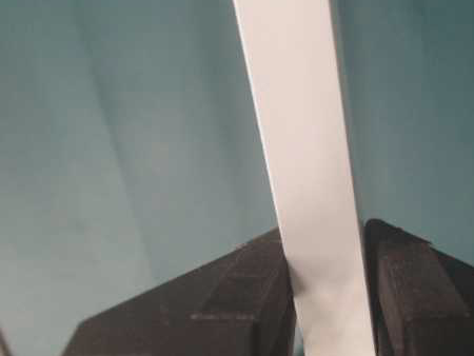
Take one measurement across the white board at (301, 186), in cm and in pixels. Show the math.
Physical size ≈ 1.5 cm
Opposite edges: (272, 190), (351, 180)
Size in pixels = √((351 - 272)² + (190 - 180)²) = 80 px
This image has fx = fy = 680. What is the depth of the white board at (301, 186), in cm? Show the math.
Distance = focal length × physical size / size in pixels = 680 × 1.5 / 80 = 12.8 cm
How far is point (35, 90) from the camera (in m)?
0.443
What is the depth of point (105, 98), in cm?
44.4
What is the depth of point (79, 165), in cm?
46.6
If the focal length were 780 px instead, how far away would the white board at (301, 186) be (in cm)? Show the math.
Distance = focal length × physical size / size in pixels = 780 × 1.5 / 80 = 14.6 cm
